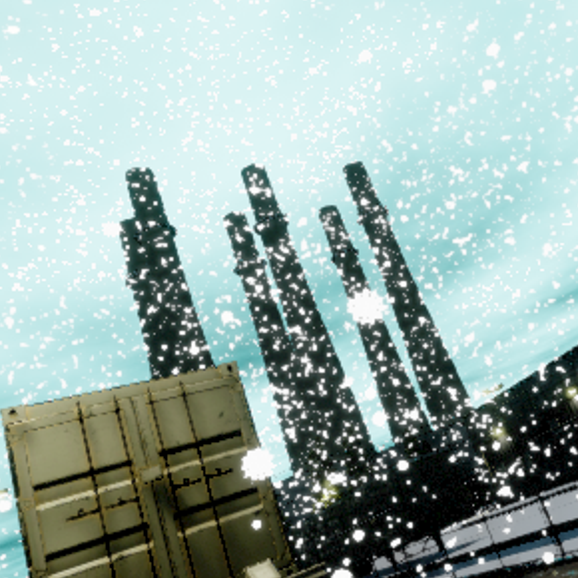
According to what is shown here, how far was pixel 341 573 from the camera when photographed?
5601mm

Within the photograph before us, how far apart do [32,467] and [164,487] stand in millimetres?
1324

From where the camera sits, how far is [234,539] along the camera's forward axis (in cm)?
751

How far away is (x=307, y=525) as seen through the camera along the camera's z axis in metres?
34.1

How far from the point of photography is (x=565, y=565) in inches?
360

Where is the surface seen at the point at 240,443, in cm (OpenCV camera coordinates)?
(-51, 189, 807)

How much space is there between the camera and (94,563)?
7.11m

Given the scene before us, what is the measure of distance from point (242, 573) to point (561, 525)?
12644mm

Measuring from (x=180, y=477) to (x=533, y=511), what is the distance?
1186 inches

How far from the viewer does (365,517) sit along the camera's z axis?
27.0 m

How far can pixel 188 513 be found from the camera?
7.55 meters

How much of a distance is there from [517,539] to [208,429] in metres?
14.0

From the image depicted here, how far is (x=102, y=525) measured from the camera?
23.7 feet

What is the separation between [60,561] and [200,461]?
5.32ft

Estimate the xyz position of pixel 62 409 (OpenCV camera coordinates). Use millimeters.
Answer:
(-2379, 1341, 7750)

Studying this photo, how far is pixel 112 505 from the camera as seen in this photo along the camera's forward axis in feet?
24.1

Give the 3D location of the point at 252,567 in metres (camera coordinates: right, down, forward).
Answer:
(-0.33, 3.08, 7.28)
